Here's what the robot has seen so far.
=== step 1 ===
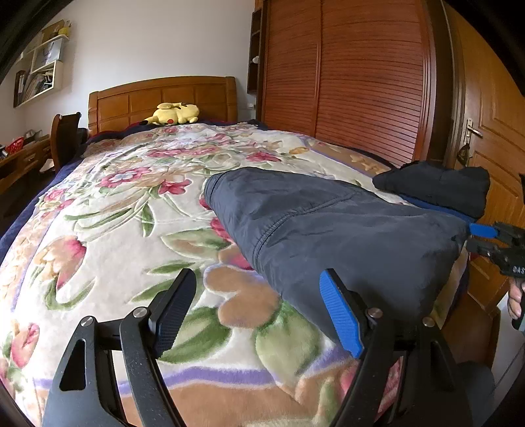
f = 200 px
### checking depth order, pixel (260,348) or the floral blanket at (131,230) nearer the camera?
pixel (260,348)

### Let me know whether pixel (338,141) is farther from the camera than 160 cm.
no

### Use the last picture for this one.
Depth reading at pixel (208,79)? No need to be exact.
around 151 cm

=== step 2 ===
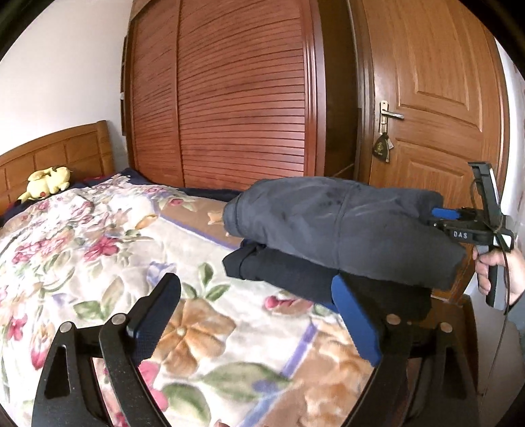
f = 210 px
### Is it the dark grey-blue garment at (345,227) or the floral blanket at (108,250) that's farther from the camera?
the floral blanket

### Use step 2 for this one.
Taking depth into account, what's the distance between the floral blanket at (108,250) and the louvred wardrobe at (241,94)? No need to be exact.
around 64 cm

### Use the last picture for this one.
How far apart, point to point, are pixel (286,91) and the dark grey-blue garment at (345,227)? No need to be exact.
around 47 cm

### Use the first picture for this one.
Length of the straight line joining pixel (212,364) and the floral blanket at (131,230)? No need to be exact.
around 28 cm

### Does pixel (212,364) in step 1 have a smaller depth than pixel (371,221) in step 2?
yes

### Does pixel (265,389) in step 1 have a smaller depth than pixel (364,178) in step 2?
yes

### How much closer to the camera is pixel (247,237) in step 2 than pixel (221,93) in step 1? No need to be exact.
124 cm

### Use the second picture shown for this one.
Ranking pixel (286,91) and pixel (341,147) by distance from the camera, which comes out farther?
pixel (341,147)

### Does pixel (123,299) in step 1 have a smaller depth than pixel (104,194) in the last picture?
yes

